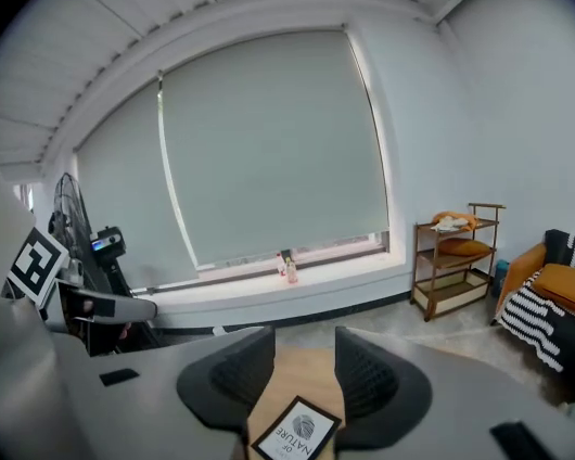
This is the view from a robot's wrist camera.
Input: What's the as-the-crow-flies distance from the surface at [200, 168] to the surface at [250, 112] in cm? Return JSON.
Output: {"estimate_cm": 67}
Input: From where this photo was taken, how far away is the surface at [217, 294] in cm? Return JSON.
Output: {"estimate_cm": 144}
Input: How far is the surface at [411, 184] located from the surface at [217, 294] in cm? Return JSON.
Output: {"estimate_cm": 200}
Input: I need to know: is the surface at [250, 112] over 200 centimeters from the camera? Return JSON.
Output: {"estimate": false}
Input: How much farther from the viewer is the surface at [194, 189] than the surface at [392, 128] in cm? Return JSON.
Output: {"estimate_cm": 34}
